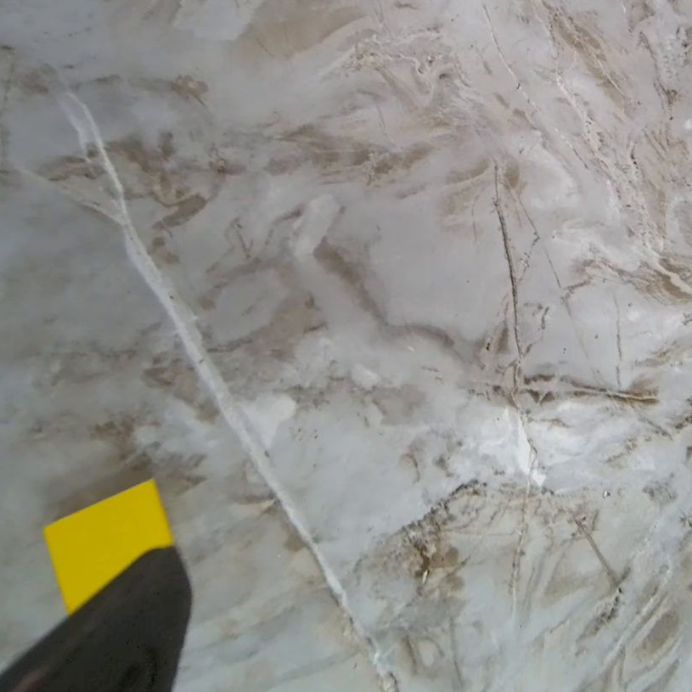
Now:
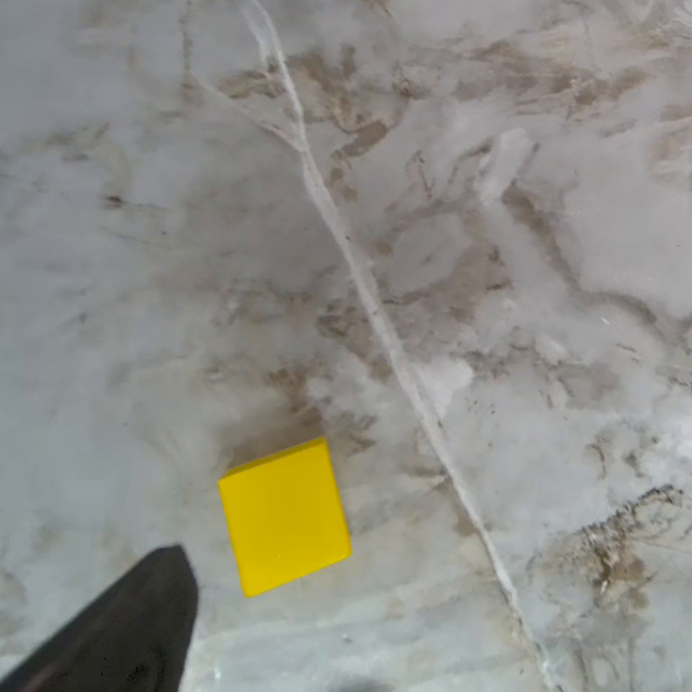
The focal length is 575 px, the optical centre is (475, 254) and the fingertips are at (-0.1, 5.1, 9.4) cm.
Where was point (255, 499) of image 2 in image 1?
[84, 547]
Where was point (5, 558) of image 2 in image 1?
out of view
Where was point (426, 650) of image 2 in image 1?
[262, 663]
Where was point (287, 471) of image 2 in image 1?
[114, 515]
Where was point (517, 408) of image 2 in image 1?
[337, 431]
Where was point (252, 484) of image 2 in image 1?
[80, 533]
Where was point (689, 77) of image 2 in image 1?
[467, 149]
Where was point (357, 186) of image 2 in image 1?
[179, 251]
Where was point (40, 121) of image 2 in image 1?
out of view
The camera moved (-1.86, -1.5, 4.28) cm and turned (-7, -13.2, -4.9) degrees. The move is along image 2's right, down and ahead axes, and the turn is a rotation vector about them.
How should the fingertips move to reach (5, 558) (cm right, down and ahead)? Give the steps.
Same point in image 1: out of view, so can't triangulate
Depth ≈ 15.5 cm
Right of the camera ≈ -12.7 cm
Down from the camera ≈ 7.6 cm
From the fingertips = (right, down, depth) - fingertips = (-12.7, 7.6, 15.5) - (-0.1, 5.1, 9.4) = (-12.6, 2.5, 6.1) cm
Would the fingertips close on that exact spot? no
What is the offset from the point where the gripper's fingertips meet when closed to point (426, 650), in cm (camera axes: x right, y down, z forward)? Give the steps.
Same point in image 1: (262, 663)
Lens distortion: small
Corrected for the turn = (262, 663) rotated by (7, 13.2, 4.9) degrees = (386, 534)
Shift in y = 534 - 650 = -116 px
Pixels from centre = 534 - 254 = 280 px
Depth = (focal length · move down - pixels from centre · move ahead) / shift = (575 · (-1.5) - 280 · 4.28) / (-116) = (-862.5 - 1198.4) / (-116) = -2060.9 / (-116) = 17.8 cm
Right of the camera ≈ -1.5 cm
Down from the camera ≈ 11.4 cm
From the fingertips = (right, down, depth) - fingertips = (-1.5, 11.4, 17.8) - (-0.1, 5.1, 9.4) = (-1.4, 6.3, 8.4) cm
Would the fingertips close on that exact spot? no
